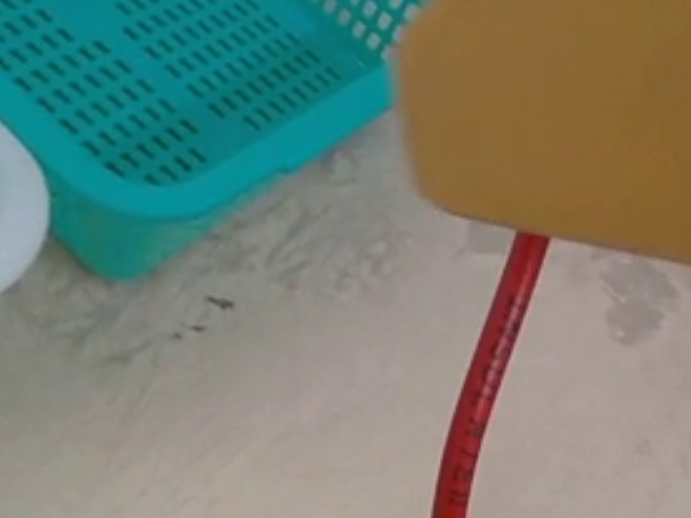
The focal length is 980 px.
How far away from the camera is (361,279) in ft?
1.480

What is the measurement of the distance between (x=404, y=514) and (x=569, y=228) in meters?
0.340

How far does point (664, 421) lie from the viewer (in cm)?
45.3

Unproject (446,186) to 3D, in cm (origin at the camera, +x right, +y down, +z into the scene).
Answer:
(0.8, -0.6, 7.8)

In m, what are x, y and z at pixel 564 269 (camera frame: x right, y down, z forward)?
(0.112, 0.005, 0.493)

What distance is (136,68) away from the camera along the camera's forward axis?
48.0 centimetres

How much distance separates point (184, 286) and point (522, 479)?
16.6cm

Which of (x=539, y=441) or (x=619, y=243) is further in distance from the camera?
(x=539, y=441)

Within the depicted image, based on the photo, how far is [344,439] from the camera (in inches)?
15.82

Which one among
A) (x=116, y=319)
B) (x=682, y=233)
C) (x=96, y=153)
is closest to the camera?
(x=682, y=233)

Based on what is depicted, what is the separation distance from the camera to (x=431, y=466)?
1.333 feet

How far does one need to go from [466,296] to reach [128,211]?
203 millimetres

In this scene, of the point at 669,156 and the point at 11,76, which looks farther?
the point at 11,76

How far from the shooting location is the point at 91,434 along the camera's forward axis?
14.73 inches

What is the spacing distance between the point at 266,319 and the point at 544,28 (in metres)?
0.363

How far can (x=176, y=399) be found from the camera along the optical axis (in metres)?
0.392

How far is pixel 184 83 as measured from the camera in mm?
483

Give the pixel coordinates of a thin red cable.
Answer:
(486, 366)
